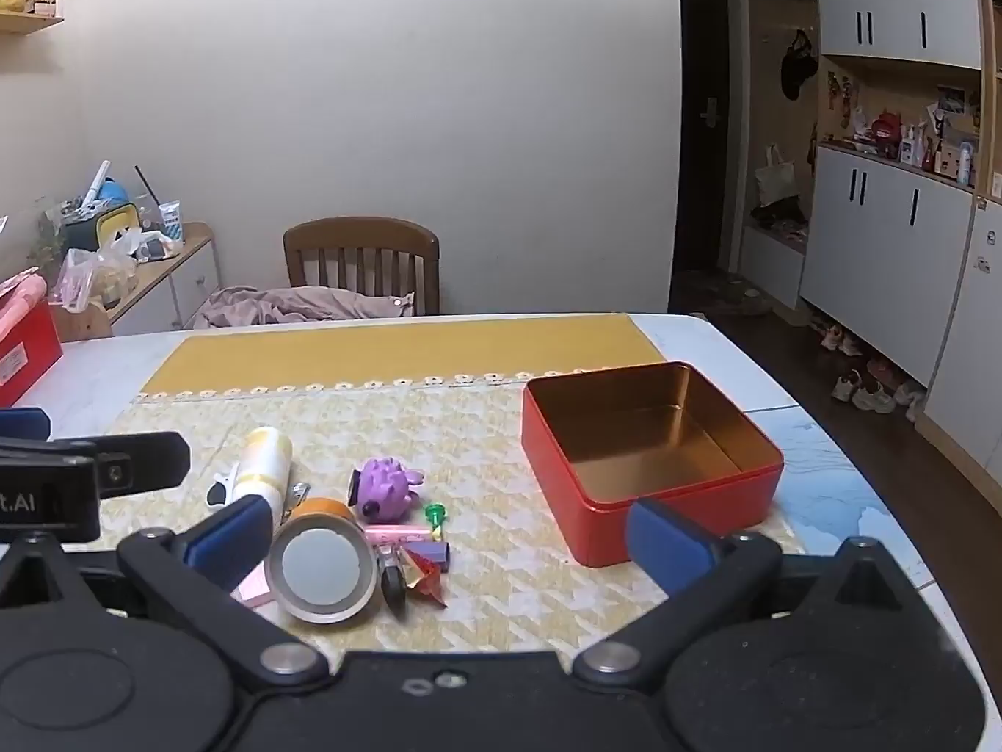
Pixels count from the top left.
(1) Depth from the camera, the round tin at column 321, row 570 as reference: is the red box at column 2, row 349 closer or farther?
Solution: Farther.
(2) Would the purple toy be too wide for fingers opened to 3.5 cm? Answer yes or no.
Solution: Yes.
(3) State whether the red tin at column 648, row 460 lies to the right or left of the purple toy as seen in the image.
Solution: Right.
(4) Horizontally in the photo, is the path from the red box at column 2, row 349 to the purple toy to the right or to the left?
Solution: Right.
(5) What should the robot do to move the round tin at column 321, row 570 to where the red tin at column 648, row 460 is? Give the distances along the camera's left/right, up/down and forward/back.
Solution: Right by 27.2 cm; up by 5.0 cm; forward by 14.7 cm.
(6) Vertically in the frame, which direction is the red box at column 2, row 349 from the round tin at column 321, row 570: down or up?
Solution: Up.
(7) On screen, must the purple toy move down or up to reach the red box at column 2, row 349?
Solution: Up.
